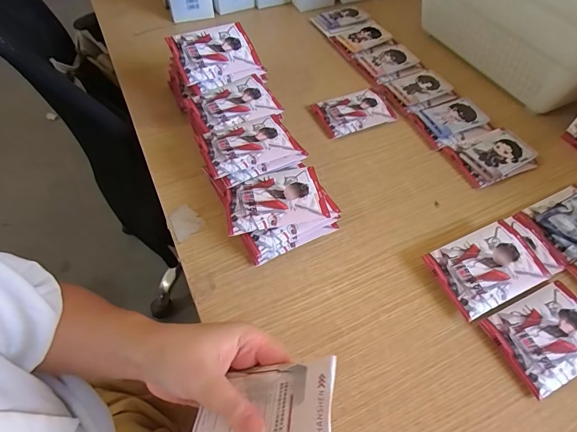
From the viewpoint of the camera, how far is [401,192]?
0.428 m

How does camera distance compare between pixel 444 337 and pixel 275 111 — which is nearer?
pixel 444 337

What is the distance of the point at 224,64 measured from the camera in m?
0.458

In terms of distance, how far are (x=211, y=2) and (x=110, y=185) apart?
0.447m

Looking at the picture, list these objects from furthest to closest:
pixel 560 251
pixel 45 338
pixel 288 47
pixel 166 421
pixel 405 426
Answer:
pixel 288 47 > pixel 166 421 > pixel 560 251 > pixel 45 338 > pixel 405 426

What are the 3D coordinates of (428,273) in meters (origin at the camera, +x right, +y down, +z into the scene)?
(0.145, 0.060, 0.366)

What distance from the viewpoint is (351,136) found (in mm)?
483

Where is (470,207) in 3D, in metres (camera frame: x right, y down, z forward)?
(0.217, -0.011, 0.418)

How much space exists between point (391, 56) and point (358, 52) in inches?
2.23

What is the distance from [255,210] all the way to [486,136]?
335mm

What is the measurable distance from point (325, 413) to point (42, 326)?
0.853ft

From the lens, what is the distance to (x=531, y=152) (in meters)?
0.447

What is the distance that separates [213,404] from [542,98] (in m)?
0.564

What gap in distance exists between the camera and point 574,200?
1.324 ft

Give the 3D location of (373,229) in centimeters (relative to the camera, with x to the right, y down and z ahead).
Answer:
(9.6, 1.6, 39.9)

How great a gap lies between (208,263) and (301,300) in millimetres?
105

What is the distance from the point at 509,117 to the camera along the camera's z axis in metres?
0.527

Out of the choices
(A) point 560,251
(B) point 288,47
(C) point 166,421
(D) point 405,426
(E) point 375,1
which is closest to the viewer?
(D) point 405,426

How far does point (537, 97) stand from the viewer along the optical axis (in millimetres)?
498

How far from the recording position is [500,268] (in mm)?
347

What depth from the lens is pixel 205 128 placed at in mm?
423

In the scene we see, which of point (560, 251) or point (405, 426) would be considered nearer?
point (405, 426)

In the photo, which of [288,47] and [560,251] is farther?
[288,47]
